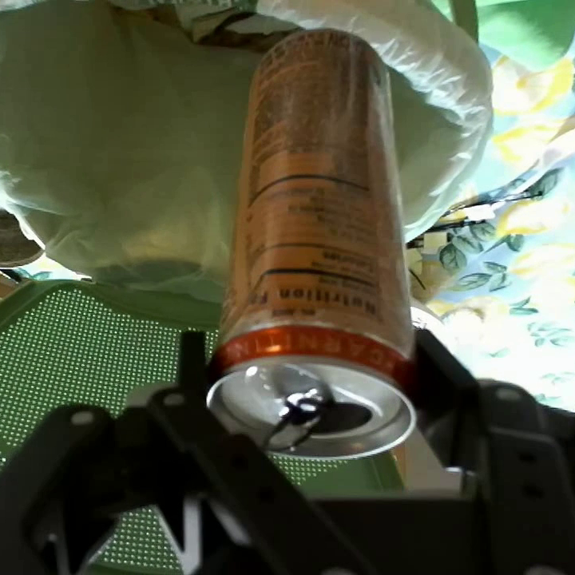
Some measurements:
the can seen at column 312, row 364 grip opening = 4.6 cm
